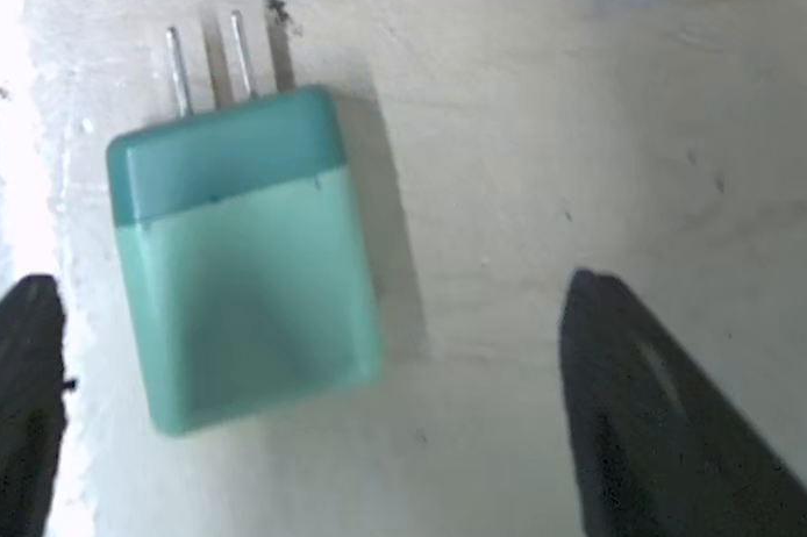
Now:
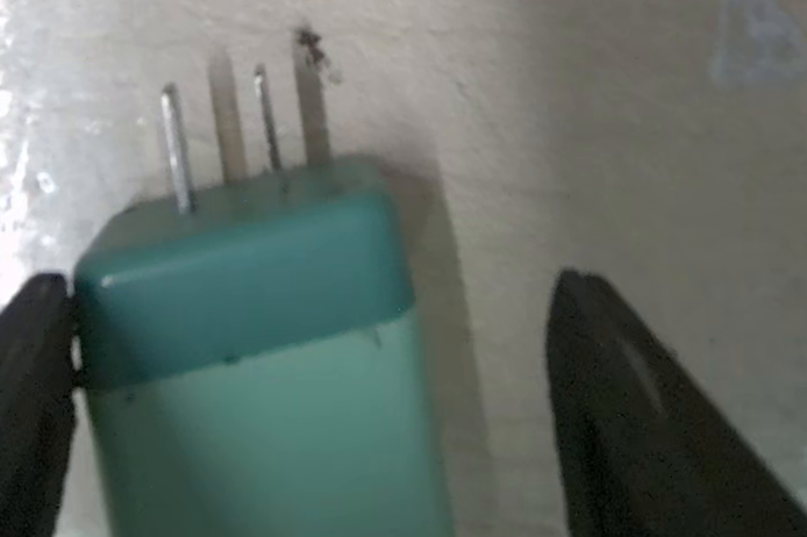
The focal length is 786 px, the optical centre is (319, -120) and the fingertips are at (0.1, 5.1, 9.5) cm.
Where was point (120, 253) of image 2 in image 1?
[138, 139]
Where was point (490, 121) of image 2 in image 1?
[415, 54]
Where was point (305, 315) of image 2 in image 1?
[267, 168]
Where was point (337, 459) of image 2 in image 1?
[293, 265]
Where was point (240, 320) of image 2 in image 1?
[221, 172]
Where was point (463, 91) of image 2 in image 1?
[394, 33]
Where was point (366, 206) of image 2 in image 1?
[308, 95]
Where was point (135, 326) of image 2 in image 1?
[148, 180]
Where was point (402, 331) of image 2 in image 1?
[338, 181]
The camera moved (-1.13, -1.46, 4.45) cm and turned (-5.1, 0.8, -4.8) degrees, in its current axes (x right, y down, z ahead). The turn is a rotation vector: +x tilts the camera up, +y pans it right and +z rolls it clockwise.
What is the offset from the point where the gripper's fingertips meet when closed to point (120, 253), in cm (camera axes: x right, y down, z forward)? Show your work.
Same point in image 1: (138, 139)
Lens distortion: small
Corrected for the turn = (138, 139) rotated by (5.1, -0.8, 4.8) degrees = (113, 48)
Disparity in y = 48 − 253 = -205 px
Pixels from centre = 48 − (-120) = 168 px
Depth = (focal length × move down − pixels from centre × move ahead) ÷ disparity = (786 × (-1.46) − 168 × 4.45) ÷ (-205) = (-1147.56 − 747.6) ÷ (-205) = -1895.16 ÷ (-205) = 9.2 cm
Right of the camera ≈ -2.4 cm
Down from the camera ≈ 4.1 cm
From the fingertips = (right, down, depth) − fingertips = (-2.4, 4.1, 9.2) − (0.1, 5.1, 9.5) = (-2.5, -1.0, -0.3) cm
Would closing now pinch that exact spot? maybe
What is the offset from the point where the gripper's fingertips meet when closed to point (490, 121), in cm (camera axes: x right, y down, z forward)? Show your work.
Same point in image 1: (415, 54)
Lens distortion: small
Corrected for the turn = (415, 54) rotated by (5.1, -0.8, 4.8) degrees = (391, -11)
Disparity in y = -11 − 121 = -132 px
Pixels from centre = -11 − (-120) = 109 px
Depth = (focal length × move down − pixels from centre × move ahead) ÷ disparity = (786 × (-1.46) − 109 × 4.45) ÷ (-132) = (-1147.56 − 485.05) ÷ (-132) = -1632.61 ÷ (-132) = 12.4 cm
Right of the camera ≈ 2.7 cm
Down from the camera ≈ 3.6 cm
From the fingertips = (right, down, depth) − fingertips = (2.7, 3.6, 12.4) − (0.1, 5.1, 9.5) = (2.6, -1.5, 2.9) cm
Would closing now pinch that exact spot? no
